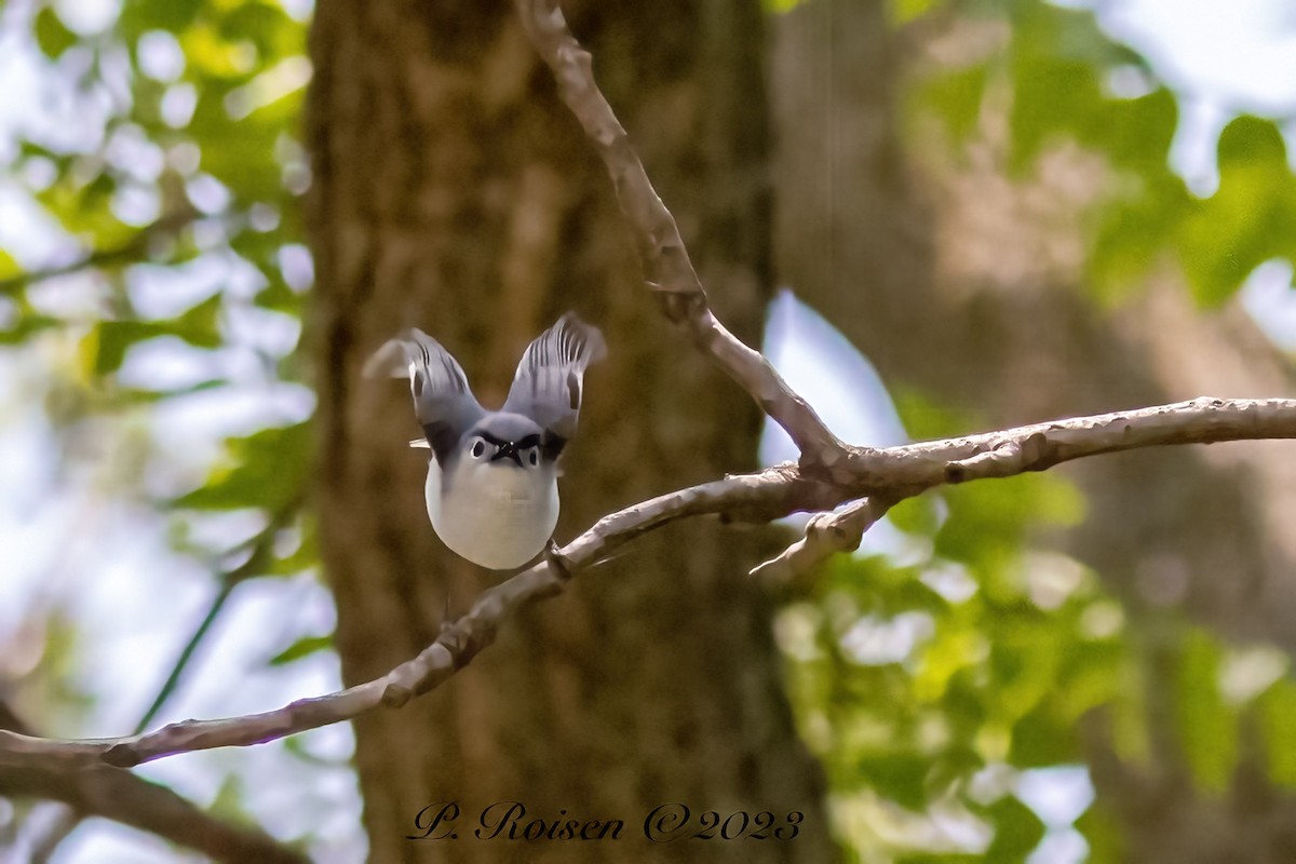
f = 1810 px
- Let me know the depth of the small bird. Answer in meters. Answer in JSON.
- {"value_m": 0.511}
